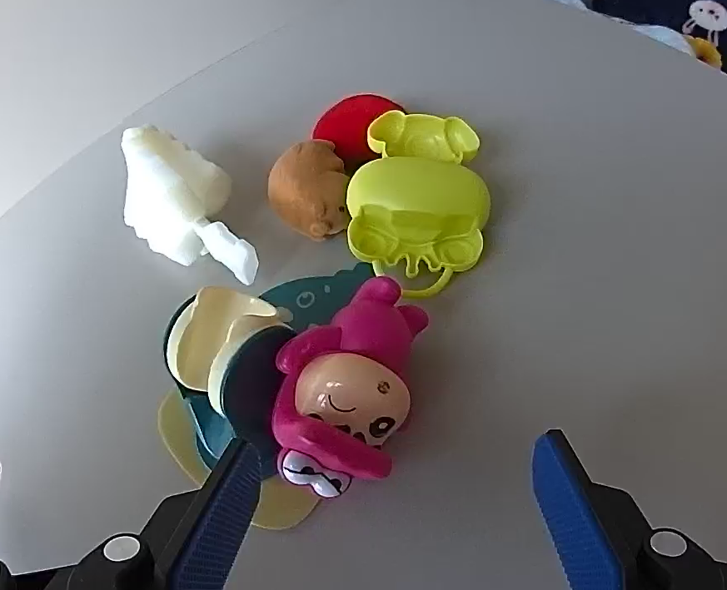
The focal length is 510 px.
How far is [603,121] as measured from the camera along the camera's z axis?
8.97 inches

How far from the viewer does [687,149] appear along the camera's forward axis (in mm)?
205

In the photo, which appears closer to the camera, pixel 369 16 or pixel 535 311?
pixel 535 311

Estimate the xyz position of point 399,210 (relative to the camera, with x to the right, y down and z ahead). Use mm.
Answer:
(13, -31, 186)

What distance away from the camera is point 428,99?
0.267m

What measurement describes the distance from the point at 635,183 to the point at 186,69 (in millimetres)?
335

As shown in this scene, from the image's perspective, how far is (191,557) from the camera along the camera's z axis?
0.075m

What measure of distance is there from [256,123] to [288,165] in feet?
0.340

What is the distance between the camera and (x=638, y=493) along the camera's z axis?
13.1cm

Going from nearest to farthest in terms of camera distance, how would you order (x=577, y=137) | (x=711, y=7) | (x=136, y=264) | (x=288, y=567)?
(x=288, y=567), (x=577, y=137), (x=136, y=264), (x=711, y=7)

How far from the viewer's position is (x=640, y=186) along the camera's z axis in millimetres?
198

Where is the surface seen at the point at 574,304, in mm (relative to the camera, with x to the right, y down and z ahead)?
(76, 3, 174)

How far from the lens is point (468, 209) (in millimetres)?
187

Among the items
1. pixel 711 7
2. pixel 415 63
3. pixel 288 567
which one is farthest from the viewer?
pixel 711 7

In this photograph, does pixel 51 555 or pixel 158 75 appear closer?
pixel 51 555

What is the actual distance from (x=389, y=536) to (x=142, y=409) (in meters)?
0.115

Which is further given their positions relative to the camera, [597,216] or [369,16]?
[369,16]

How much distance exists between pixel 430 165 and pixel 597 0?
45.1cm

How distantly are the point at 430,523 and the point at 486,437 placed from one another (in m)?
0.033

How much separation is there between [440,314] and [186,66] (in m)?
0.309

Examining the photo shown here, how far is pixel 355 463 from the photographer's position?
13.1 centimetres

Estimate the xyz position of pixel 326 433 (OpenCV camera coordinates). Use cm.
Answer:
(-1.0, 3.6, 13.0)

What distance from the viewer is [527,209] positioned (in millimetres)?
205
